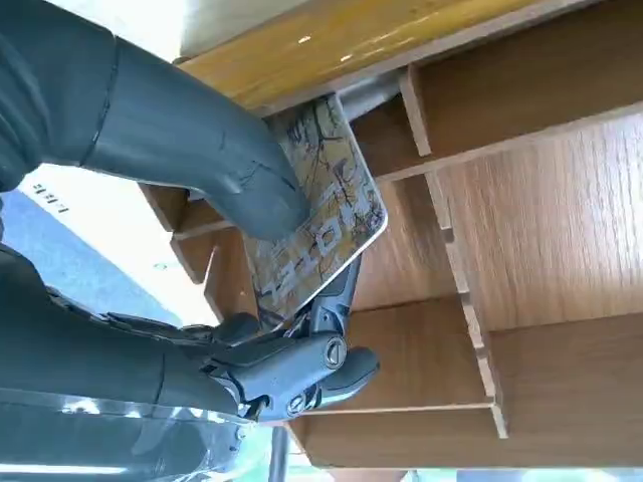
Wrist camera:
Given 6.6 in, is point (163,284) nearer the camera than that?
no
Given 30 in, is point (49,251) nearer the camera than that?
no
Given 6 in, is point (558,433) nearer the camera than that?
no
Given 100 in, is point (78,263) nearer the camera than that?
yes
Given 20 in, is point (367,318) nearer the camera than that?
yes
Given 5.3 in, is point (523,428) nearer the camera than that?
no
